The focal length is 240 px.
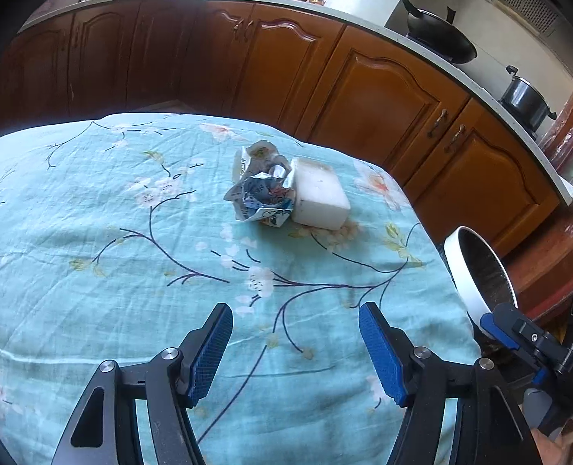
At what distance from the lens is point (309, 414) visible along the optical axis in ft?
0.417

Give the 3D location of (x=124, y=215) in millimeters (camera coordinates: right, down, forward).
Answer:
(-141, -16, 175)

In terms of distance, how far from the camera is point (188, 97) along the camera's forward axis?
1.229 metres

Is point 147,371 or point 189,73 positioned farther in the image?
point 189,73

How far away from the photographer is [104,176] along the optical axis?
0.191 m

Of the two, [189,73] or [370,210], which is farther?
[189,73]

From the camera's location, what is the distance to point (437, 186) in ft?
2.200

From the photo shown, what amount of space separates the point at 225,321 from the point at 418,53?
834 millimetres

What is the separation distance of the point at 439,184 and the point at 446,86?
1.079 ft

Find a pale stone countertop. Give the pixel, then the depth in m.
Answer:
[436, 59], 0.469 m

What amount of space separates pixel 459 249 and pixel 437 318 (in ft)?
0.419

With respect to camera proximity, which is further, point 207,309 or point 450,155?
point 450,155

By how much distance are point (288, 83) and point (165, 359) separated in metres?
1.008

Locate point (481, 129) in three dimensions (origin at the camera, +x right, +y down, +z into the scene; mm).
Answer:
(576, -318, 486)

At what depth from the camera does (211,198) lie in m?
0.221

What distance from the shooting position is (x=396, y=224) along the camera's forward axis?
29.9 centimetres

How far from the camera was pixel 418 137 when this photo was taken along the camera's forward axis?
64.3 centimetres

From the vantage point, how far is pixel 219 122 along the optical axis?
319 mm

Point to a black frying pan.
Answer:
[442, 38]

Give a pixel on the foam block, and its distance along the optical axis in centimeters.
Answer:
(319, 194), 22.6 centimeters
